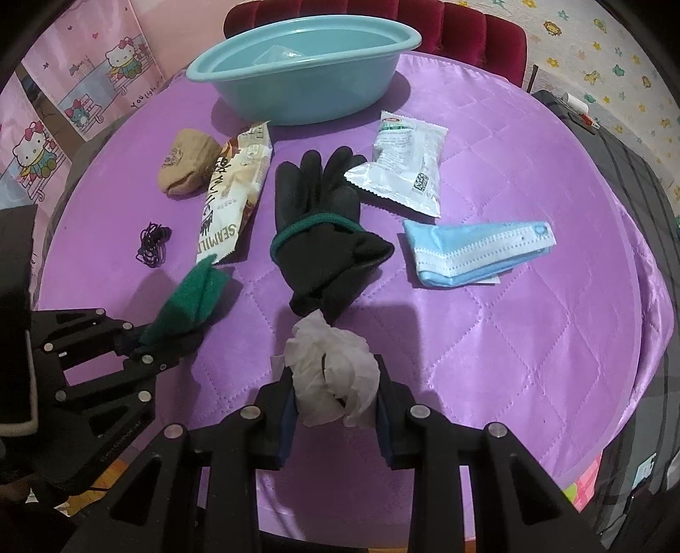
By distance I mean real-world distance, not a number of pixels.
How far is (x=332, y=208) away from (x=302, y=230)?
0.026 meters

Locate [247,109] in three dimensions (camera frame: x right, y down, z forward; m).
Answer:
(-0.089, -0.186, 0.205)

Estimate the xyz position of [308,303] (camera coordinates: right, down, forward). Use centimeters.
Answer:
(-1.5, 0.5, 14.3)

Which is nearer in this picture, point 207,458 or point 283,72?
point 207,458

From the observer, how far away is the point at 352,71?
164mm

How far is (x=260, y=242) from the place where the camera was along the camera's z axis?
0.192 meters

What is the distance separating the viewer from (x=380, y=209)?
190mm

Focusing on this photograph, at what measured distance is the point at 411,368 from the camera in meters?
0.150

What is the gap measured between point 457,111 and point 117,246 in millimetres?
420

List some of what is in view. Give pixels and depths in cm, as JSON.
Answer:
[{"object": "black glove", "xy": [323, 230], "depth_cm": 14.2}, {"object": "blue basin", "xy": [306, 72], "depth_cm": 15.2}]

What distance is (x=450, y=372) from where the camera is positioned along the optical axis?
14.5 centimetres

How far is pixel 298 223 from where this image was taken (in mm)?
145

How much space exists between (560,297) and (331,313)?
17.8 centimetres

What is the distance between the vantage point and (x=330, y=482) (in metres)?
0.132

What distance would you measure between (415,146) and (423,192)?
0.172ft

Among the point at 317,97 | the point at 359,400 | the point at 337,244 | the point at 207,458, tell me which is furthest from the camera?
the point at 317,97

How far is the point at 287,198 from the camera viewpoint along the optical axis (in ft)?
0.548

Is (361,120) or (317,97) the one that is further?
(361,120)
